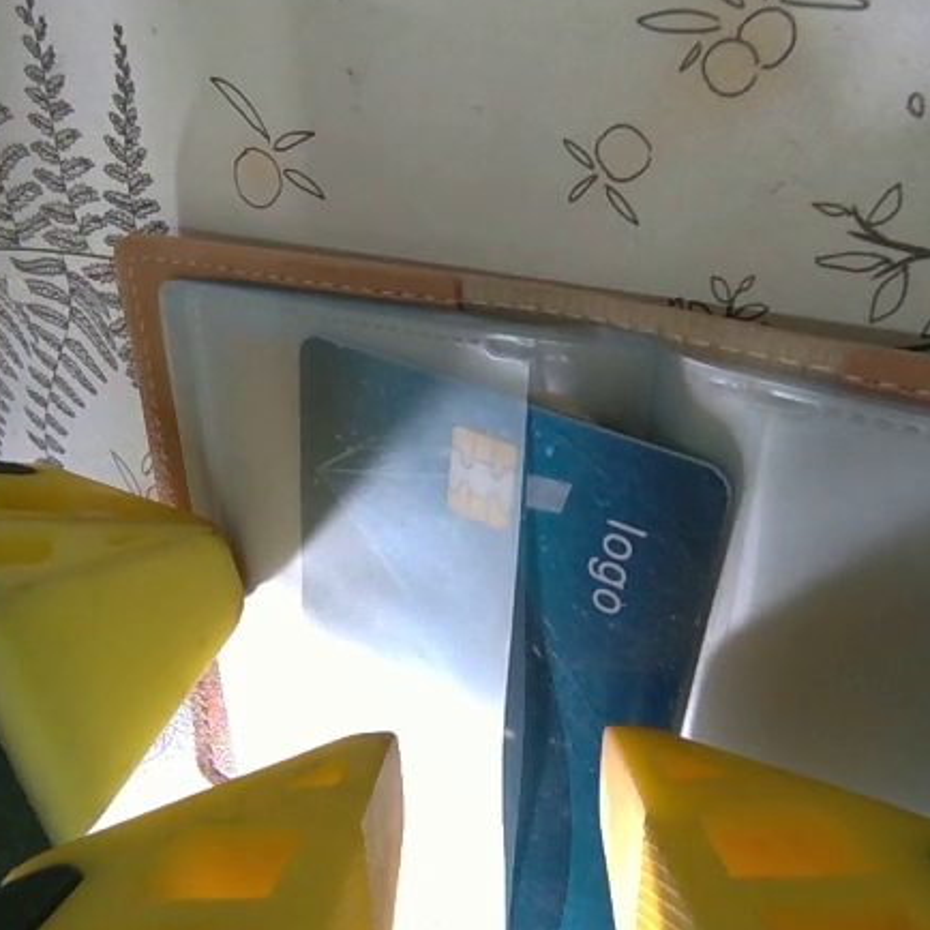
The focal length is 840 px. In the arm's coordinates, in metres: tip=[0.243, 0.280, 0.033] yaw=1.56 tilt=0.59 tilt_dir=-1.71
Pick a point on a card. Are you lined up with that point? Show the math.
Card: pixel (622, 532)
Spot straight below the gripper: (559, 707)
Gap right in the image ≈ 0.007 m
Gap up in the image ≈ 0.026 m
Image right, in the arm's axes = (cos(yaw), sin(yaw)) = (cos(1.56), sin(1.56)) = (0.011, 1.000)
Image up, in the arm's axes = (-sin(yaw), cos(yaw)) = (-1.000, 0.011)
Move = gap right × image right + gap up × image up = 0.007 × (0.011, 1.000) + 0.026 × (-1.000, 0.011) = (-0.026, 0.007) m
Target = tip + move = (0.243, 0.280) + (-0.026, 0.007) = (0.217, 0.287) m
Distance to move = √((-0.026)² + 0.007²) = 0.027 m
Lined up (within 0.02 m)? 0.027 ≥ 0.02, so no
